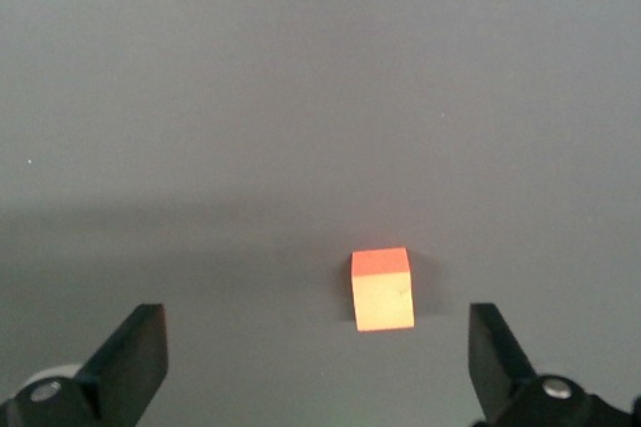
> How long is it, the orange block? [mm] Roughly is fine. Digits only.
84
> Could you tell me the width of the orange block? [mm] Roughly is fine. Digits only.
60
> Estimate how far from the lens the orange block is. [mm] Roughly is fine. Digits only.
538
